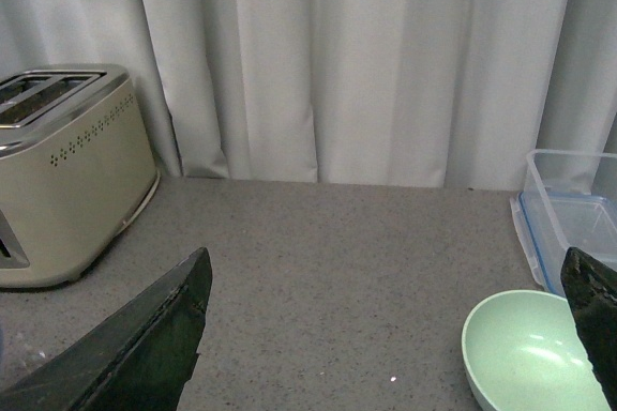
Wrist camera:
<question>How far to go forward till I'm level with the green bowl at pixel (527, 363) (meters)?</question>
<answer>0.166</answer>
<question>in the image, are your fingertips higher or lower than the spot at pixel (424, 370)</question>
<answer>higher</answer>
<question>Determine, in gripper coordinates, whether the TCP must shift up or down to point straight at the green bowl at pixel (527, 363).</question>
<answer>down</answer>
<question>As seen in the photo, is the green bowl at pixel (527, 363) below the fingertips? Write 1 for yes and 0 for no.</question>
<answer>1</answer>
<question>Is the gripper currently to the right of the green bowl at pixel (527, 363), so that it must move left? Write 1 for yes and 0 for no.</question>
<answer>0</answer>
